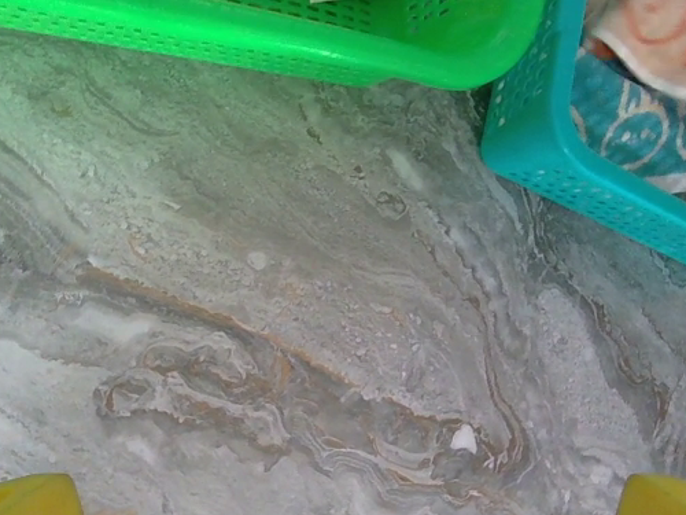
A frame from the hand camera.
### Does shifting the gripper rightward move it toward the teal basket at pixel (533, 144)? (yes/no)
Yes

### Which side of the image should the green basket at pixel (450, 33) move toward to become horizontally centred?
left

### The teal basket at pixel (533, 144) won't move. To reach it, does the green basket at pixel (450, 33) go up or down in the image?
down

